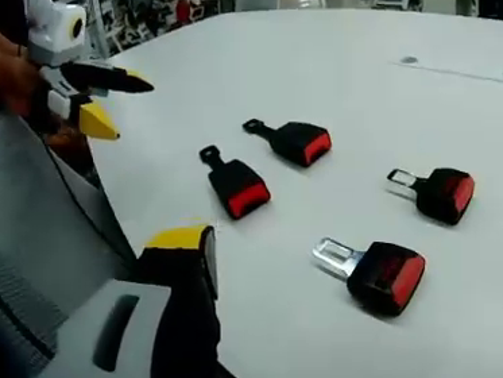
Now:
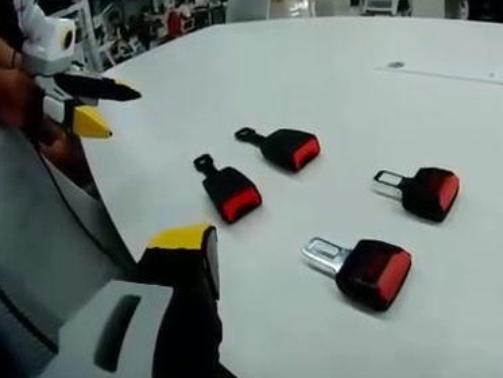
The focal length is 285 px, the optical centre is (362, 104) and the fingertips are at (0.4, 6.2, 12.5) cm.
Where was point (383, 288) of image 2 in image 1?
[397, 293]
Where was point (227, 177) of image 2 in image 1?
[234, 170]
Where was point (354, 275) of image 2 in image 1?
[366, 280]
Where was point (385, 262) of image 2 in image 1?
[399, 267]
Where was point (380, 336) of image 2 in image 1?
[389, 341]
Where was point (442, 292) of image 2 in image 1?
[455, 297]
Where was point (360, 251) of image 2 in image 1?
[373, 254]
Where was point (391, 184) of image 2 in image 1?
[405, 184]
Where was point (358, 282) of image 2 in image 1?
[370, 287]
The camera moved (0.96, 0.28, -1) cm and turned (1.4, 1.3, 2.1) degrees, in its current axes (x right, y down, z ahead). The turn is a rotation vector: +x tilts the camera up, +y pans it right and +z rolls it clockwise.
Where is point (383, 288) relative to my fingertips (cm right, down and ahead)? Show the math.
Same point in image 1: (397, 293)
Lens distortion: too large to triangulate
Estimated depth: about 17.3 cm
Right of the camera: about 1.5 cm
Down from the camera: about 13.2 cm
From the fingertips = (right, down, depth) - fingertips = (1.5, 13.2, 17.3) - (0.4, 6.2, 12.5) = (1.1, 7.0, 4.8) cm
Between the fingers? no
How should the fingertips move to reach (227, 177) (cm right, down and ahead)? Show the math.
Same point in image 1: (234, 170)
Lens distortion: too large to triangulate
Estimated depth: about 29.6 cm
Right of the camera: about -15.6 cm
Down from the camera: about 8.5 cm
From the fingertips = (right, down, depth) - fingertips = (-15.6, 8.5, 29.6) - (0.4, 6.2, 12.5) = (-16.0, 2.3, 17.1) cm
Between the fingers? no
